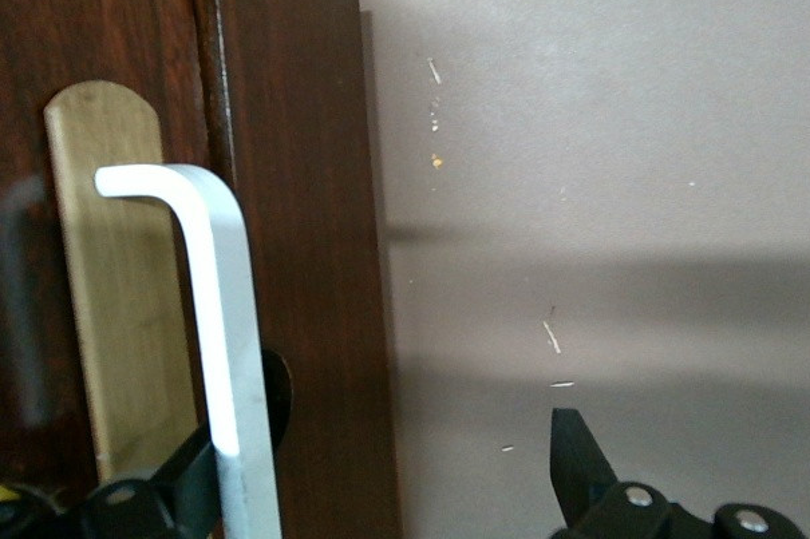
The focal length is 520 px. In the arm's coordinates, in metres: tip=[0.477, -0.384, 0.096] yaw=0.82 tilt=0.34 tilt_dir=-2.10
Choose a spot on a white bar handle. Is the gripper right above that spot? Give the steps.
White bar handle: pixel (201, 198)
Where the gripper would land: (481, 313)
Offset right in the picture ≈ -0.026 m
Offset up in the picture ≈ 0.075 m
Picture right, in the arm's axes = (cos(yaw), sin(yaw)) = (cos(0.82), sin(0.82)) = (0.682, 0.731)
Picture up, in the arm's axes = (-sin(yaw), cos(yaw)) = (-0.731, 0.682)
Move = offset right × picture right + offset up × picture up = -0.026 × (0.682, 0.731) + 0.075 × (-0.731, 0.682) = (-0.073, 0.032) m
Goal = tip + move = (0.477, -0.384) + (-0.073, 0.032) = (0.404, -0.352) m
Length of the move = √((-0.073)² + 0.032²) = 0.080 m
Lined up (within 0.02 m)? 0.080 ≥ 0.02, so no
